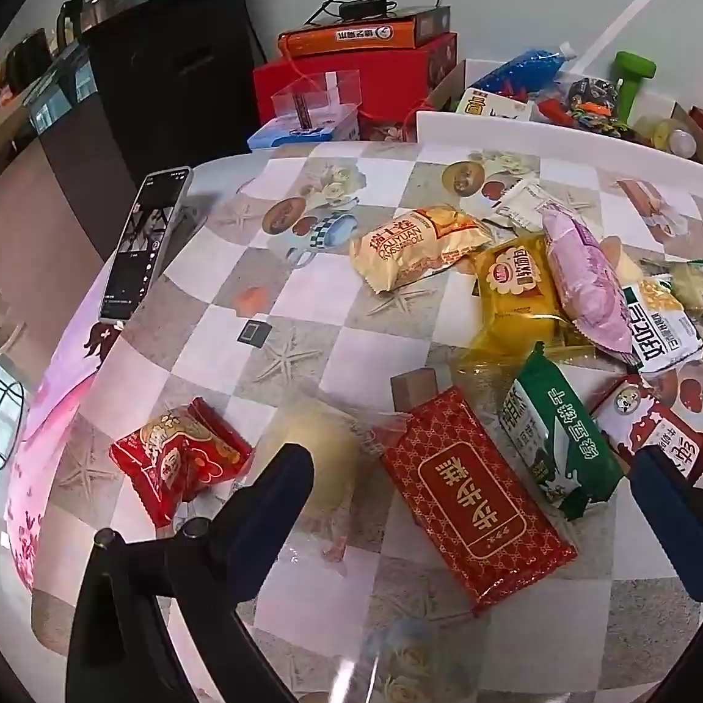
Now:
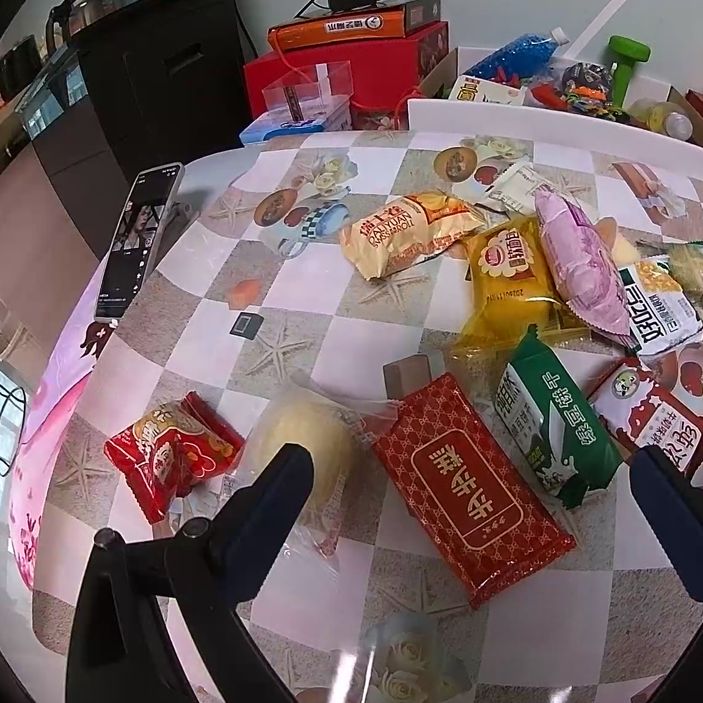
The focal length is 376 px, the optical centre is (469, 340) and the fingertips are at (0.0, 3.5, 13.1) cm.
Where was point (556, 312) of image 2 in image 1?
[561, 329]
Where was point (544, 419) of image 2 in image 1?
[549, 434]
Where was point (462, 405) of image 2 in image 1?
[468, 418]
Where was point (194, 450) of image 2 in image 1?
[201, 456]
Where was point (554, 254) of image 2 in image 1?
[560, 273]
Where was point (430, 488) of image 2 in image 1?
[436, 499]
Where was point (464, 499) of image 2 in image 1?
[469, 510]
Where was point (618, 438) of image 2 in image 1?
[619, 453]
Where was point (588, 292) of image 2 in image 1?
[594, 311]
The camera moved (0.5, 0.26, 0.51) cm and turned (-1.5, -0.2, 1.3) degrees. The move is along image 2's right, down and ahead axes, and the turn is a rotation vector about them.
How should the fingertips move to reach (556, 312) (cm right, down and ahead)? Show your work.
In image 1: (561, 329)
Lens distortion: small
Corrected for the turn = (561, 329) rotated by (1.5, 0.2, -1.3) degrees = (562, 317)
Shift in x = 562 - 556 = 6 px, too small to triangulate
Estimated depth: about 19.9 cm
Right of the camera = (x - centre x) * depth / focal length = (556 - 469) * 19.9 / 376 = 4.6 cm
Down from the camera = (y - centre y) * depth / focal length = (312 - 340) * 19.9 / 376 = -1.5 cm
From the fingertips = (right, down, depth) - fingertips = (4.6, -1.5, 19.9) - (0.0, 3.5, 13.1) = (4.6, -5.0, 6.8) cm
Would the fingertips close on that exact spot? no
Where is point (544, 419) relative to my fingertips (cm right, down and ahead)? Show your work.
In image 1: (549, 434)
Lens distortion: small
Corrected for the turn = (549, 434) rotated by (1.5, 0.2, -1.3) degrees = (552, 422)
Shift in x = 552 - 544 = 8 px, too small to triangulate
Estimated depth: about 16.3 cm
Right of the camera: about 3.4 cm
Down from the camera: about 3.6 cm
From the fingertips = (right, down, depth) - fingertips = (3.4, 3.6, 16.3) - (0.0, 3.5, 13.1) = (3.4, 0.1, 3.2) cm
Would the fingertips close on that exact spot? no
